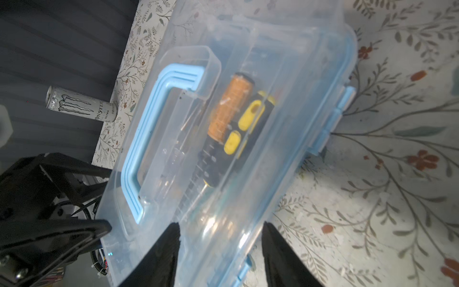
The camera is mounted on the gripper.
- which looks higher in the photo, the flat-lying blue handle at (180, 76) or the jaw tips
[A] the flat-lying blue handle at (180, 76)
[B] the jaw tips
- [A]
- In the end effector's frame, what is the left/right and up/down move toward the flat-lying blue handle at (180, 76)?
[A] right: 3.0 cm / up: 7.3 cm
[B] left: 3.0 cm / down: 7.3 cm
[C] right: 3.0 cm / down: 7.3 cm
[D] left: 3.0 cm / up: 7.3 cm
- [D]
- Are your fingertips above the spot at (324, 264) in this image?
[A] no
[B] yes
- [B]
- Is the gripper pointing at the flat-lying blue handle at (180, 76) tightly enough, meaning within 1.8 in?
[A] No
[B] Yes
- [A]
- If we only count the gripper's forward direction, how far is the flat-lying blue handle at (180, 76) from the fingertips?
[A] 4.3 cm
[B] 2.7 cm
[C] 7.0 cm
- [C]
